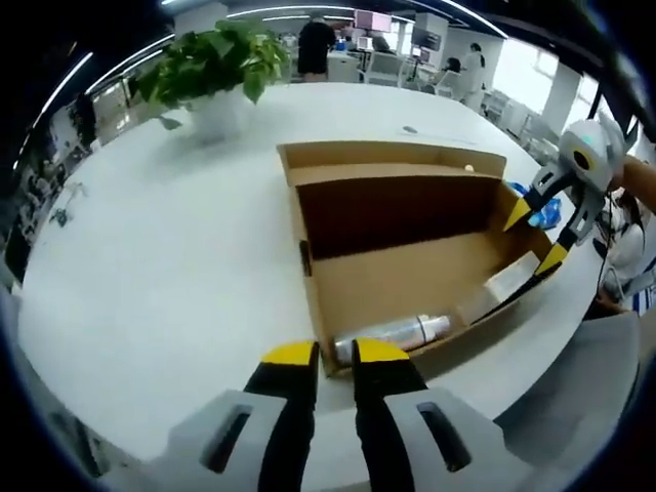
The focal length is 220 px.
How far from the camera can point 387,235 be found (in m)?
0.263

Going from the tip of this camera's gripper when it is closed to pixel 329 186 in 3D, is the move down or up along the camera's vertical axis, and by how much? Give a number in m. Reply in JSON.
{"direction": "up", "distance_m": 0.104}

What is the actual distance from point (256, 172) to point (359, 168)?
172 mm

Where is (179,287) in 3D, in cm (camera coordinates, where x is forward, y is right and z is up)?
(20.7, -18.7, -5.2)

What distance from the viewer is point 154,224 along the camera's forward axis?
260mm

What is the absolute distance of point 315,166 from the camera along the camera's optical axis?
0.325 metres

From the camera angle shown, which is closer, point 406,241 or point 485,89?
point 406,241

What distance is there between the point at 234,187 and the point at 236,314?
21.0 cm

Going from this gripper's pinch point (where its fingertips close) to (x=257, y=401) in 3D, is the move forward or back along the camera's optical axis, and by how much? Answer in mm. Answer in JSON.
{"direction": "back", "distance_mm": 73}

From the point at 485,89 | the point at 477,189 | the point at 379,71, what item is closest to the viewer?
the point at 477,189

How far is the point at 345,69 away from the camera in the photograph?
7.248 feet

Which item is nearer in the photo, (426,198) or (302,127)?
(426,198)

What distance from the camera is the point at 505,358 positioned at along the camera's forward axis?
17.4 centimetres

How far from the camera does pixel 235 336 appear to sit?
7.26 inches

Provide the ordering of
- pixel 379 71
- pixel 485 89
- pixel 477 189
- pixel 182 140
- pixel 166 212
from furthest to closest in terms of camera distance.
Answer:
pixel 485 89, pixel 379 71, pixel 182 140, pixel 166 212, pixel 477 189

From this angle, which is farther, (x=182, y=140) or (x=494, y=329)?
(x=182, y=140)

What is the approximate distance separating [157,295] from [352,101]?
2.402 ft

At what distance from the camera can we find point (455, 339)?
7.58 inches

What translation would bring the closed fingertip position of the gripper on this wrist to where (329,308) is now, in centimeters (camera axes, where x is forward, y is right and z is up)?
(8.4, -0.4, -1.3)

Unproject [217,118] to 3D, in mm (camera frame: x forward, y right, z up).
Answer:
(370, -263, 280)

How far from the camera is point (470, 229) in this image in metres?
0.287

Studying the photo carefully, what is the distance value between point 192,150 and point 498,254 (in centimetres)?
65.0

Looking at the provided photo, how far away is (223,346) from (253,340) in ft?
0.108

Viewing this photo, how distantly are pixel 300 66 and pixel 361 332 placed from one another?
2884 mm

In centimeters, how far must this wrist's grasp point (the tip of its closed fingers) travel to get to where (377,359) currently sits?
4.8

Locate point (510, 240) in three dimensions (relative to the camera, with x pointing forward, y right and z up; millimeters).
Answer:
(239, 254, 6)

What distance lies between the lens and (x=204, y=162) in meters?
0.361
